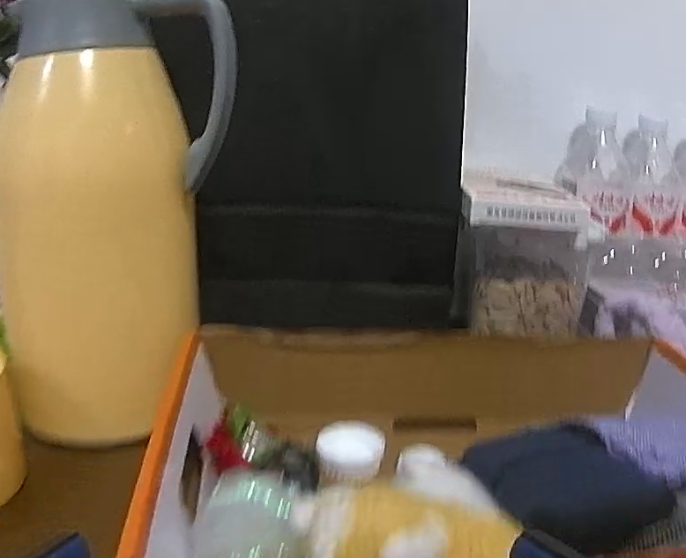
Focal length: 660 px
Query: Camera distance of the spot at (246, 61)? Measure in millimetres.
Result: 496mm
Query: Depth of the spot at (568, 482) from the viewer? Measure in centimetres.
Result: 26.7cm
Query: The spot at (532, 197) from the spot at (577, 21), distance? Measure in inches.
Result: 9.3in
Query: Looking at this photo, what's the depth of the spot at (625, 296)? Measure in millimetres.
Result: 487mm
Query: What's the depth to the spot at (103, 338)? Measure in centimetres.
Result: 37.9cm
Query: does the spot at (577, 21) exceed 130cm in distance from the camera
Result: No
